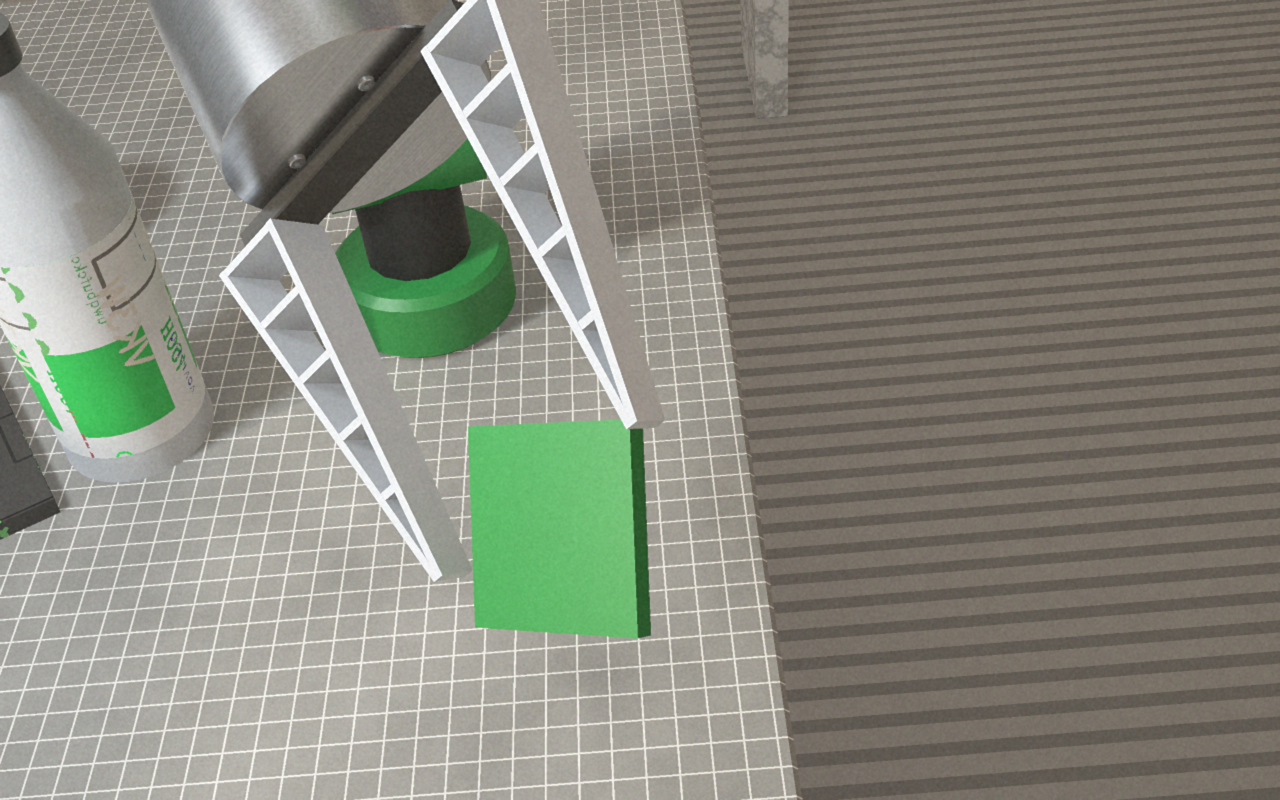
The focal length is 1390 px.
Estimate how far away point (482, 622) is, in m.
0.369
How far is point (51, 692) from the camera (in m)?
0.520
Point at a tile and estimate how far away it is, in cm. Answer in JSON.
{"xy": [560, 528], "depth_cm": 35.3}
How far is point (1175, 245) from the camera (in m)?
1.940
